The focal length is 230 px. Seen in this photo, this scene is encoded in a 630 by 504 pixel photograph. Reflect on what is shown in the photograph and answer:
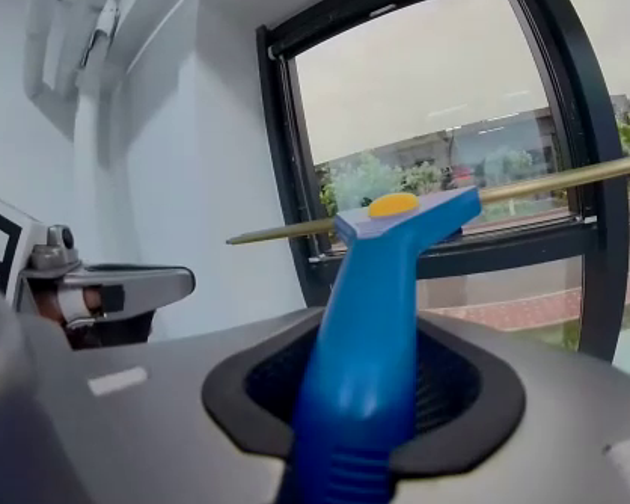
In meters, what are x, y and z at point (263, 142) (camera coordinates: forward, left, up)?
(0.669, 0.176, 0.333)

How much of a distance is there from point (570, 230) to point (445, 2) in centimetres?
74.5

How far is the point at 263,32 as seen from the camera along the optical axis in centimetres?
58.4

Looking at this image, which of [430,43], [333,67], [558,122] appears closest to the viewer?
[558,122]

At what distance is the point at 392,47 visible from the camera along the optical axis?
1.542 feet

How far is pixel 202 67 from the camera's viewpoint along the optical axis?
479 millimetres

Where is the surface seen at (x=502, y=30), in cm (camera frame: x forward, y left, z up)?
(28.9, -48.6, 58.8)

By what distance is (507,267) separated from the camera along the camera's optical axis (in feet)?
1.51

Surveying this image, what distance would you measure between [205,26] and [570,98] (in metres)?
1.00

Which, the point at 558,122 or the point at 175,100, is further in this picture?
the point at 175,100

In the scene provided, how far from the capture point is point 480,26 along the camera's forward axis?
316 mm

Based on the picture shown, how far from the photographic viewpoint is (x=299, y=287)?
790mm

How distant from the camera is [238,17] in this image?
516mm

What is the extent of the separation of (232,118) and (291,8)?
0.45m

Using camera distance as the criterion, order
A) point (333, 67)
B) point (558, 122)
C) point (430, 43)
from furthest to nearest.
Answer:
point (333, 67)
point (430, 43)
point (558, 122)

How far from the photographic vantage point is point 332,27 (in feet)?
1.59

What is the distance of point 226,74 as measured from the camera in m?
0.54

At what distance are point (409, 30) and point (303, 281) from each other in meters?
0.87

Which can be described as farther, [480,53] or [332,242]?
[332,242]

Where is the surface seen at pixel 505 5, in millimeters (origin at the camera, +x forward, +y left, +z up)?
(244, -499, 673)

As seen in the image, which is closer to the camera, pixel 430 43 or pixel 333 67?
pixel 430 43

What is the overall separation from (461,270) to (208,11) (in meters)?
1.06

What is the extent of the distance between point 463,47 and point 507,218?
1.683 feet
